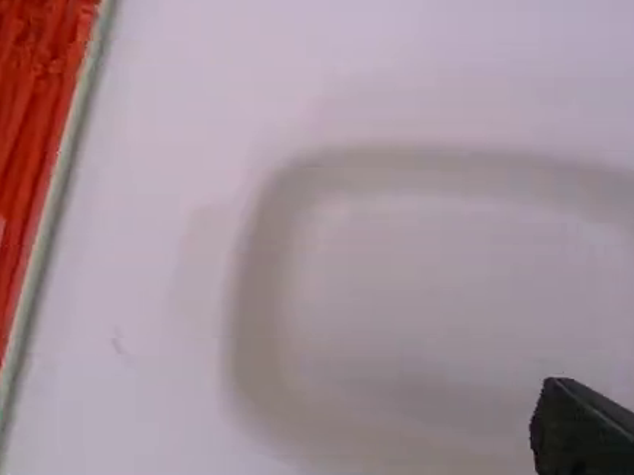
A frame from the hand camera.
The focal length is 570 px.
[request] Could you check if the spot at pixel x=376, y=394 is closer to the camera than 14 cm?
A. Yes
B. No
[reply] B.
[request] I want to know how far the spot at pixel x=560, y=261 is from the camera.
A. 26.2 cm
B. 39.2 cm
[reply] A.
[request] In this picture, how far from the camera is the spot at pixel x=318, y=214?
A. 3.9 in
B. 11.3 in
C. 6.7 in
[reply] B.
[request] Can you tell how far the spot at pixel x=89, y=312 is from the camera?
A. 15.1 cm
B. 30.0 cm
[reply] B.
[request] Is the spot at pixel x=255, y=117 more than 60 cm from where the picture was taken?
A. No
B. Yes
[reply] A.
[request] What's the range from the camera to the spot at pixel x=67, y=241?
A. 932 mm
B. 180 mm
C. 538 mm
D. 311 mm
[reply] D.
